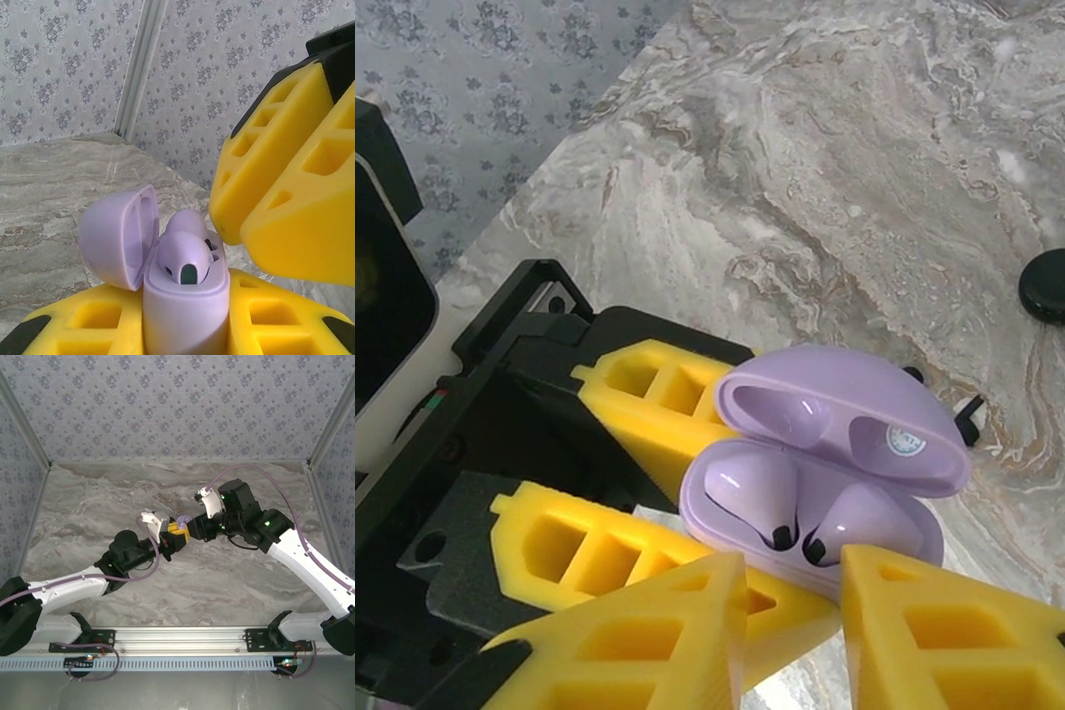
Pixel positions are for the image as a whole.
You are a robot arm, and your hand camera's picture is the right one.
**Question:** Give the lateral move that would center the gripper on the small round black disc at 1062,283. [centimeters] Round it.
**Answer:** right 16

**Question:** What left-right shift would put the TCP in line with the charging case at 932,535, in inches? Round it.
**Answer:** right 1

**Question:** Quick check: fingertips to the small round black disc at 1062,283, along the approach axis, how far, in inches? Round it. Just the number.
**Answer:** 10

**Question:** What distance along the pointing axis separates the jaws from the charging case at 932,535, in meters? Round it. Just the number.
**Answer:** 0.01

